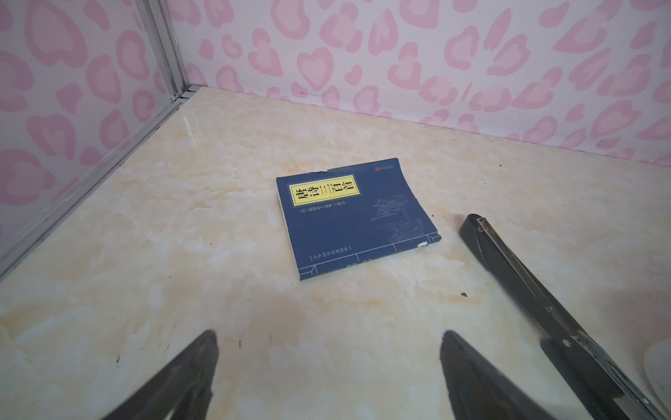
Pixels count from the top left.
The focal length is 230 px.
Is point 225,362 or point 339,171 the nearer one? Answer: point 225,362
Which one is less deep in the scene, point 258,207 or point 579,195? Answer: point 258,207
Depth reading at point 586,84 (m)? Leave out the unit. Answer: 0.437
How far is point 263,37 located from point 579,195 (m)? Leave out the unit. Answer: 0.616
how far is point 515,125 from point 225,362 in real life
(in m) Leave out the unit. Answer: 0.647
